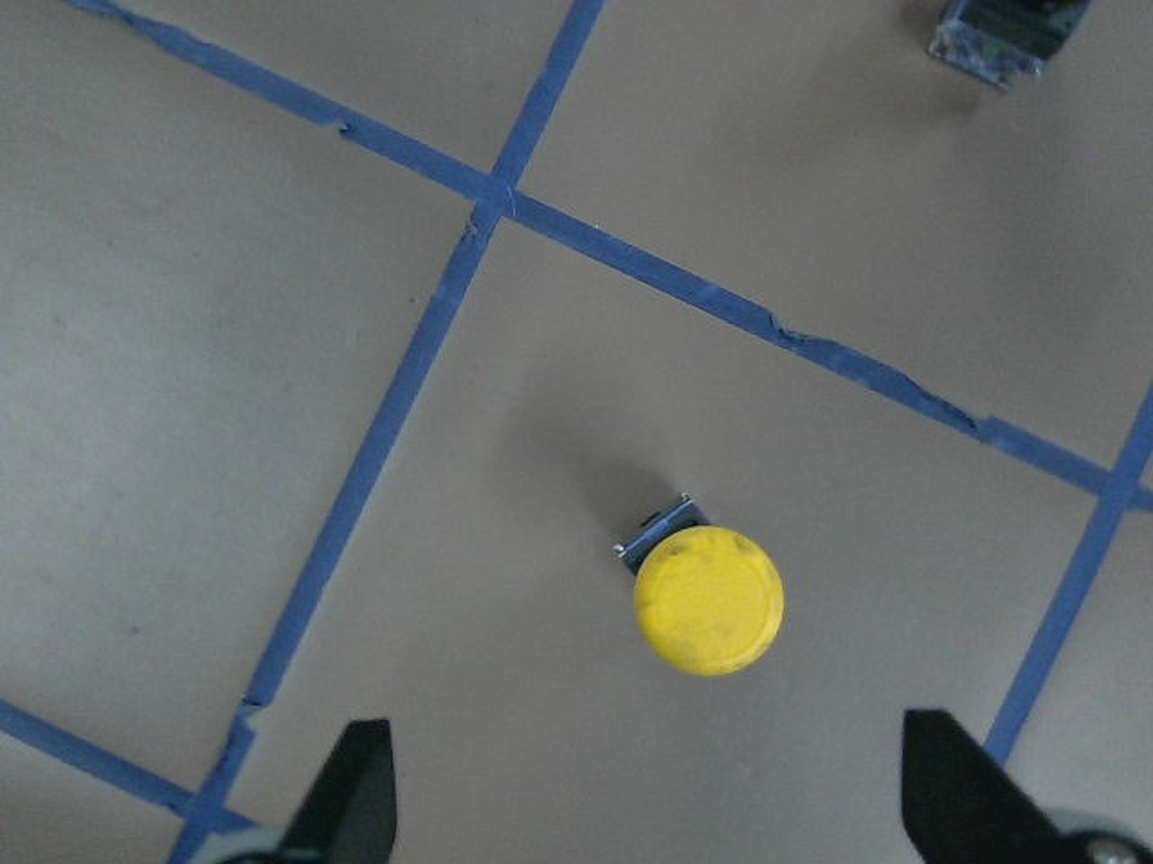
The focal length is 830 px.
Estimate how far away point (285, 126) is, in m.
0.289
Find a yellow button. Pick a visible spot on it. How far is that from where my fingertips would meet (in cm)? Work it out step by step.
Where the fingertips would meet: at (643, 739), depth ≈ 16.0 cm
Yellow button: at (710, 593), depth ≈ 21.2 cm
Forward = object depth - fingertip depth = 21.2 - 16.0 = 5.2 cm
Right of the fingertips ≈ 2.1 cm
Down from the fingertips ≈ -1.8 cm
Straight-line distance = √(forward² + right² + down²) = √(5.2² + 2.1² + (-1.8)²) = 5.9 cm
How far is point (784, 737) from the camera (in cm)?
28.8
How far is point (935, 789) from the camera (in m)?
0.132
